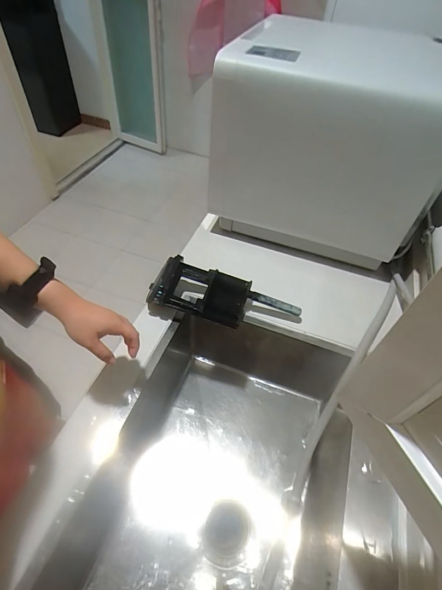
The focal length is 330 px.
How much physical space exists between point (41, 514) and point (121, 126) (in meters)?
2.219

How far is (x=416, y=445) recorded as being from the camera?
22.9cm

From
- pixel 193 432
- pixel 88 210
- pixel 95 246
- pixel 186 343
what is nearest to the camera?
pixel 193 432

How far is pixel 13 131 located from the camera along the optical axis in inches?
53.55

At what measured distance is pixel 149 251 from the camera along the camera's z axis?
1752 millimetres

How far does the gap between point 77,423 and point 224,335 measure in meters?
0.342

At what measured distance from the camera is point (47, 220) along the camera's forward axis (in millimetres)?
1760

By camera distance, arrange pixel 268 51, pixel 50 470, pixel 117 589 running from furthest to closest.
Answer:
pixel 268 51, pixel 117 589, pixel 50 470

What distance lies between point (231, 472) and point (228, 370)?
0.219m

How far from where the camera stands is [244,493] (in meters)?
0.644

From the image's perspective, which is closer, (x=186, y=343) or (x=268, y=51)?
(x=268, y=51)

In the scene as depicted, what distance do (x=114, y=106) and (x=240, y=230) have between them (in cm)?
167.5

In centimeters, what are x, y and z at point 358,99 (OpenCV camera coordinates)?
(23.9, -33.9, 57.0)

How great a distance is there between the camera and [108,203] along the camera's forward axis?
6.296ft

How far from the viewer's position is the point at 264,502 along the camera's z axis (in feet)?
2.074

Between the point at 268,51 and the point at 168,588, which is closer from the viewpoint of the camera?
the point at 168,588

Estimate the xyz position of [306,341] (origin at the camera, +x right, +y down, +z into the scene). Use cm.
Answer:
(17.2, 9.4, 66.2)

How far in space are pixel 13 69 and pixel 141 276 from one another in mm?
992

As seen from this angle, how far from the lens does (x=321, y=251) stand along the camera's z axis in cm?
78.9

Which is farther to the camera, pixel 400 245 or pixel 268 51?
pixel 400 245

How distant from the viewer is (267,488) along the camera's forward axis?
64.7 centimetres

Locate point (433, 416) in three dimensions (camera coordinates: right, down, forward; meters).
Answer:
(0.137, 0.078, 0.212)

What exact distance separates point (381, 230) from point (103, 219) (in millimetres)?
1544
